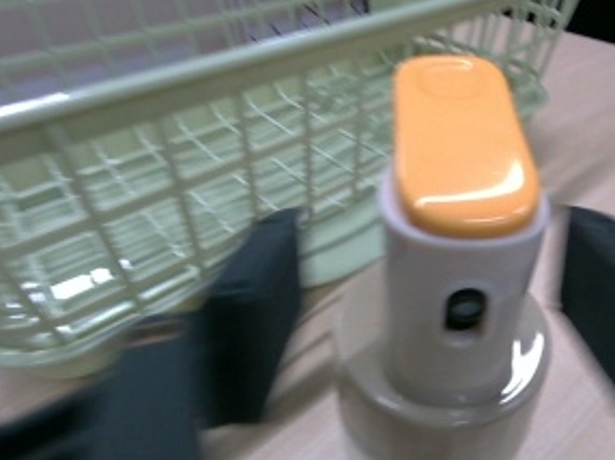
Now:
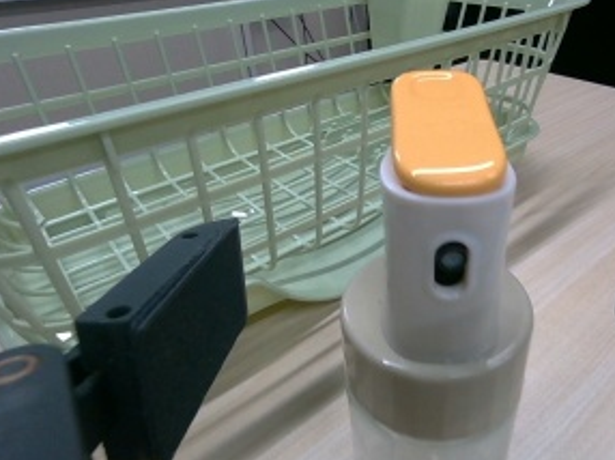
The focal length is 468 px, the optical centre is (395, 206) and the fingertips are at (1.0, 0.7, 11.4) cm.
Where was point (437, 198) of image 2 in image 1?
[451, 239]
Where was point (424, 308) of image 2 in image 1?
[431, 355]
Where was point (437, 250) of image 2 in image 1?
[449, 297]
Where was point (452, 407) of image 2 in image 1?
[458, 452]
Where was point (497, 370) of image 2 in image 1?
[510, 414]
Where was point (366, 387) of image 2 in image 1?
[360, 424]
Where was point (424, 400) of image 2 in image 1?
[426, 444]
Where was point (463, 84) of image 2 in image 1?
[482, 77]
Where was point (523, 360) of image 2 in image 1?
[539, 395]
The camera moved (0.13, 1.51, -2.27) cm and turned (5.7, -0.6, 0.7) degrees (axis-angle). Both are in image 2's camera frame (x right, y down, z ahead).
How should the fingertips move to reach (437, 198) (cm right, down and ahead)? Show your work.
In image 1: (451, 239)
Lens distortion: small
Without the rotation = (451, 239) rotated by (-5.7, 0.6, -0.7) degrees = (457, 286)
Parallax in y = 286 − 198 = 88 px
Pixels from centre = 286 − 206 = 80 px
Depth = (focal length × move down − pixels from centre × move ahead) ÷ parallax = (468 × 1.51 − 80 × (-2.27)) ÷ 88 = (706.68 − (-181.6)) ÷ 88 = 888.28 ÷ 88 = 10.1 cm
Right of the camera = (x − centre x) × depth ÷ focal length = (437 − 395) × 10.1 ÷ 468 = 0.9 cm
Down from the camera = (y − centre y) × depth ÷ focal length = (198 − 206) × 10.1 ÷ 468 = -0.2 cm
Offset = (right, down, depth) − fingertips = (0.9, -0.2, 10.1) − (1.0, 0.7, 11.4) = (-0.1, -0.9, -1.3) cm
Is that point where the fingertips would close? maybe
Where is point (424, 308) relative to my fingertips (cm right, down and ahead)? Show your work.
In image 1: (431, 355)
Lens distortion: small
Without the rotation = (431, 355) rotated by (-5.7, 0.6, -0.7) degrees = (440, 408)
Parallax in y = 408 − 308 = 100 px
Pixels from centre = 408 − 206 = 202 px
Depth = (focal length × move down − pixels from centre × move ahead) ÷ parallax = (468 × 1.51 − 202 × (-2.27)) ÷ 100 = (706.68 − (-458.54)) ÷ 100 = 1165.22 ÷ 100 = 11.7 cm
Right of the camera = (x − centre x) × depth ÷ focal length = (424 − 395) × 11.7 ÷ 468 = 0.7 cm
Down from the camera = (y − centre y) × depth ÷ focal length = (308 − 206) × 11.7 ÷ 468 = 2.5 cm
Offset = (right, down, depth) − fingertips = (0.7, 2.5, 11.7) − (1.0, 0.7, 11.4) = (-0.3, 1.8, 0.3) cm
Is that point where the fingertips would close? no
